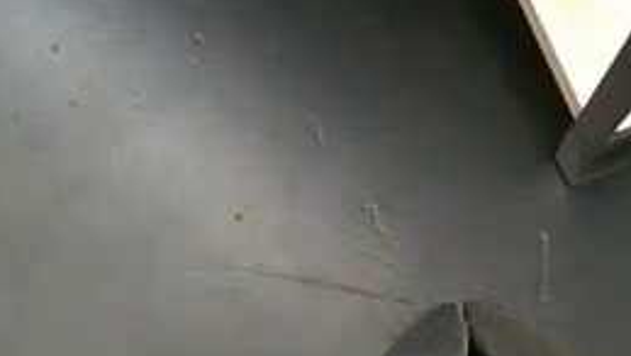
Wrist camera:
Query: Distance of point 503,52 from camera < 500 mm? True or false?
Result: true
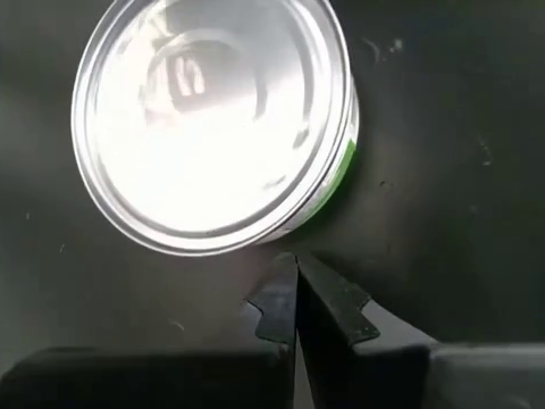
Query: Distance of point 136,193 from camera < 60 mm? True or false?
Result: false
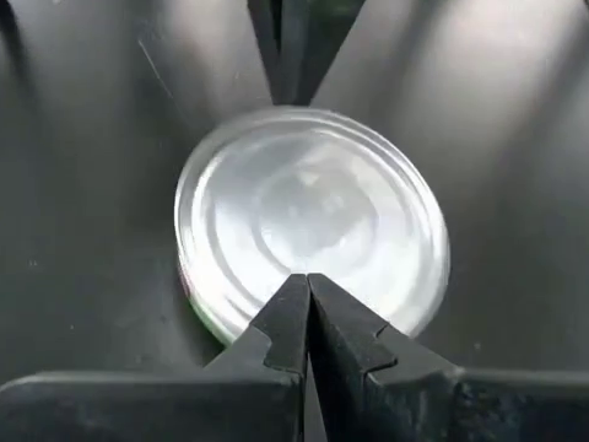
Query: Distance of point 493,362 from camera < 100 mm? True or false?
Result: false
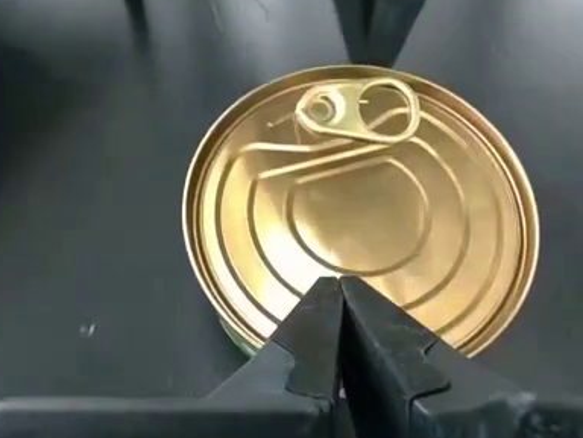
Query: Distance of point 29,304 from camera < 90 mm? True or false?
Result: false
